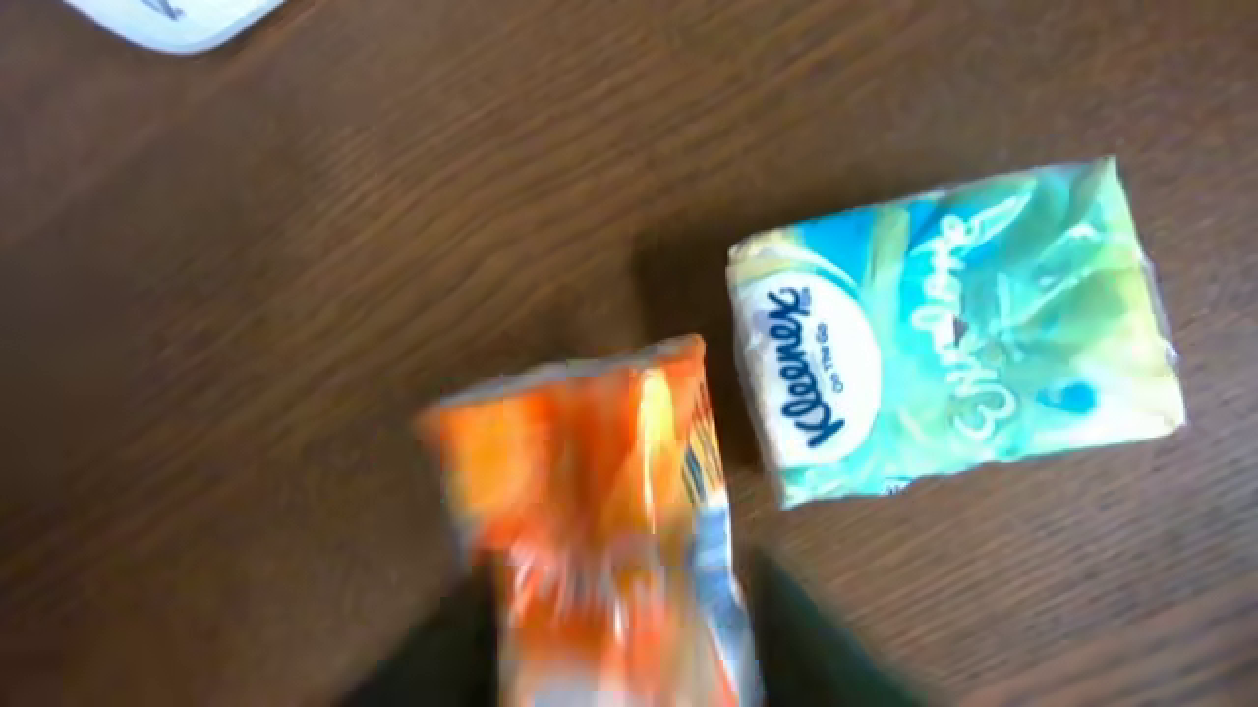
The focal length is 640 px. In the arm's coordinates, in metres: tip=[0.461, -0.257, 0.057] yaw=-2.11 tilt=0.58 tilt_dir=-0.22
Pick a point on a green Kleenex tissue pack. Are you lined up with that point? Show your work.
Green Kleenex tissue pack: at (960, 336)
Where the gripper would land: (625, 580)
Error right in the image ≈ 0.058 m
Error up in the image ≈ 0.040 m
Image right, in the arm's axes = (cos(yaw), sin(yaw)) = (cos(-2.11), sin(-2.11)) = (-0.513, -0.858)
Image up, in the arm's axes = (-sin(yaw), cos(yaw)) = (0.858, -0.513)
Move = error right * image right + error up * image up = 0.058 * (-0.513, -0.858) + 0.040 * (0.858, -0.513) = (0.005, -0.070) m
Goal = tip + move = (0.461, -0.257) + (0.005, -0.070) = (0.466, -0.327) m
Distance to move = sqrt(0.005^2 + (-0.070)^2) = 0.070 m
Lined up (within 0.02 m)? 0.070 >= 0.02, so no
